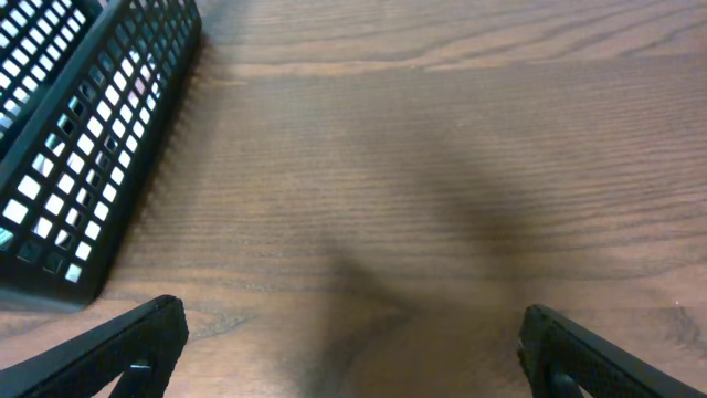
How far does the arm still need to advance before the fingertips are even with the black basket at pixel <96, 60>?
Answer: Approx. 5.2 inches.
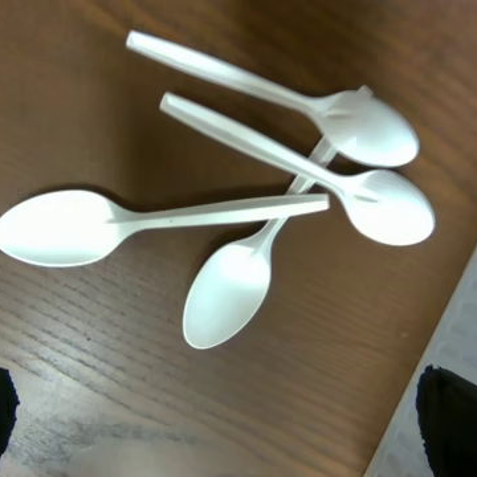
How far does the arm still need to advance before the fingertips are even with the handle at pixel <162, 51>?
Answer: Approx. 6.7 inches.
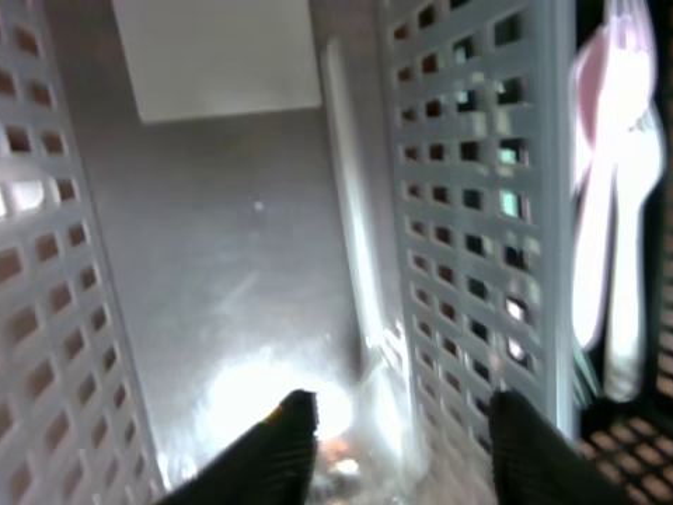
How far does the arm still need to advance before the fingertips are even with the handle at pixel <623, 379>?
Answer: Approx. 4.2 inches.
